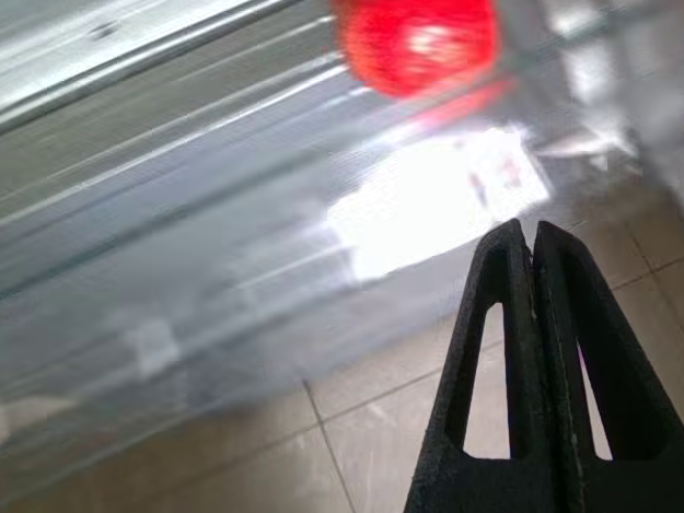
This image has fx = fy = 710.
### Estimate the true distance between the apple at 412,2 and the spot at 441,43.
2.1 centimetres.

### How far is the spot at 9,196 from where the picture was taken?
48.7 centimetres.

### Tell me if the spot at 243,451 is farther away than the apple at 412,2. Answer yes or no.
Yes.

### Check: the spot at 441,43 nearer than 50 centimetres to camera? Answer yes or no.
Yes.

